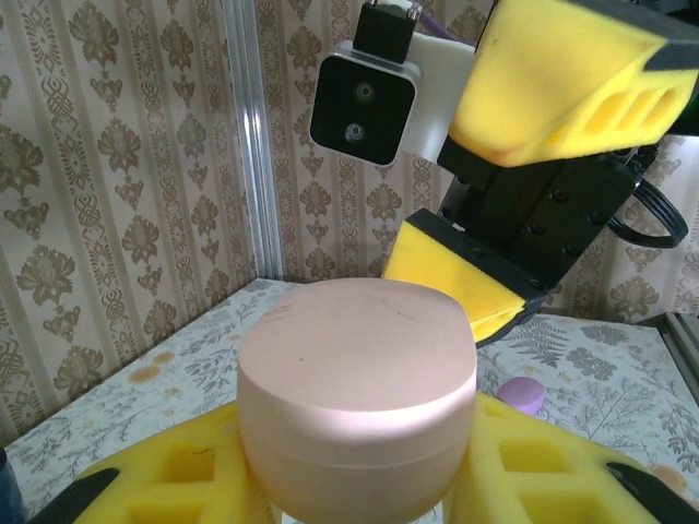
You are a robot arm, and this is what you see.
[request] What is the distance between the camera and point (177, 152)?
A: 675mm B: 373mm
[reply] A
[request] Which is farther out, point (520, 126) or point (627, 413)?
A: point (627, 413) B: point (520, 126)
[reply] A
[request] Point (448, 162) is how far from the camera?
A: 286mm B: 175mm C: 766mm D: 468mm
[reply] B
